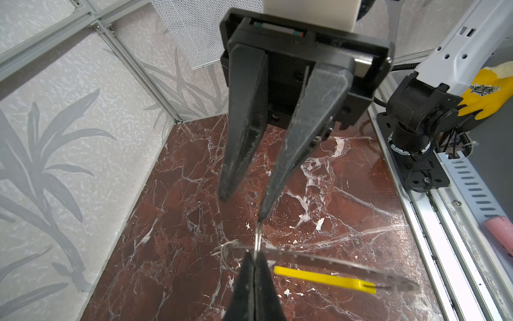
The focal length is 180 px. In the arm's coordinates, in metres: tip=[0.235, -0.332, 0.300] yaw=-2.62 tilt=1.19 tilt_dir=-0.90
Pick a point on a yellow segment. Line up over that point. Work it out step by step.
Yellow segment: at (357, 284)
Where the gripper would land: (312, 302)
Error right in the image ≈ 0.077 m
Error up in the image ≈ 0.019 m
Image right, in the arm's axes = (cos(yaw), sin(yaw)) = (cos(-2.62), sin(-2.62)) = (-0.867, -0.498)
Image up, in the arm's axes = (-sin(yaw), cos(yaw)) = (0.498, -0.867)
Move = error right × image right + error up × image up = 0.077 × (-0.867, -0.498) + 0.019 × (0.498, -0.867) = (-0.057, -0.055) m
Goal = tip + move = (0.235, -0.332) + (-0.057, -0.055) = (0.178, -0.387) m
Distance to move = √((-0.057)² + (-0.055)²) = 0.079 m
Lined up before moving (within 0.02 m)? 0.079 ≥ 0.02, so no
